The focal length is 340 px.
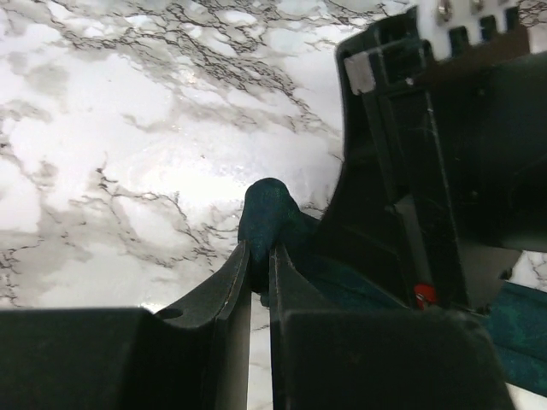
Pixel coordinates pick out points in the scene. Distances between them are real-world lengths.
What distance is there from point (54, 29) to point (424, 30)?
0.24 m

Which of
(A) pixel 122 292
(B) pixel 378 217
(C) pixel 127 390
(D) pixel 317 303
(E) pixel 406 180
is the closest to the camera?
(C) pixel 127 390

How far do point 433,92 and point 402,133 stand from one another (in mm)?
12

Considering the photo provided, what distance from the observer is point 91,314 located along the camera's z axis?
0.113ft

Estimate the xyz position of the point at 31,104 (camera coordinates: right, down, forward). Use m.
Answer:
(-0.159, -0.068, 0.216)

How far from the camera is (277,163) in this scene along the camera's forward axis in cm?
21.0

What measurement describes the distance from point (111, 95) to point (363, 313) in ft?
0.76

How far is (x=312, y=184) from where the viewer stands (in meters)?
0.21

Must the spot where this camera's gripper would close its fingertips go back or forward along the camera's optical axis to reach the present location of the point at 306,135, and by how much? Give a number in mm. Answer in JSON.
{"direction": "forward", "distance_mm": 62}

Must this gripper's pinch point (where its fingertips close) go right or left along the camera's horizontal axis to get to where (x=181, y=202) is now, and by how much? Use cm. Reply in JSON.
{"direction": "left", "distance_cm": 5.3}

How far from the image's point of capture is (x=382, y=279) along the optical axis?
14.5 centimetres

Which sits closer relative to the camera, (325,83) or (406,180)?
(406,180)

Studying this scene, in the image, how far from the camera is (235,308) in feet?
0.26

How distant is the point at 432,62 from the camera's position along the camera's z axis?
0.08 metres

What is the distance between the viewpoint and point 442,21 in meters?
0.09

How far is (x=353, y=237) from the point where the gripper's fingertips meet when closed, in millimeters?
43

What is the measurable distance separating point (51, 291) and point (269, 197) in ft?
0.53

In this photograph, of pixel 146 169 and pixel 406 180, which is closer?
pixel 406 180

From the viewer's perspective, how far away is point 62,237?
0.688ft

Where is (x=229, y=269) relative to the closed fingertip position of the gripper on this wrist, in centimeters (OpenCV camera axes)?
(-0.9, 0.1, -4.0)

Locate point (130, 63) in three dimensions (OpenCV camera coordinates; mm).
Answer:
(-95, -95, 216)

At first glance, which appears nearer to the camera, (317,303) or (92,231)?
(317,303)

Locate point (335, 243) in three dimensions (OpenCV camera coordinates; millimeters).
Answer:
(30, 17, 166)

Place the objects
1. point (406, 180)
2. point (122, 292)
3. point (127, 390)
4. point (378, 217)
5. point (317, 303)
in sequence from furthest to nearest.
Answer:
point (122, 292), point (378, 217), point (406, 180), point (317, 303), point (127, 390)

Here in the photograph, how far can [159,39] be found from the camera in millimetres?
217

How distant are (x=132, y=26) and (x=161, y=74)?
39mm

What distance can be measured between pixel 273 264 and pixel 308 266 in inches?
2.39
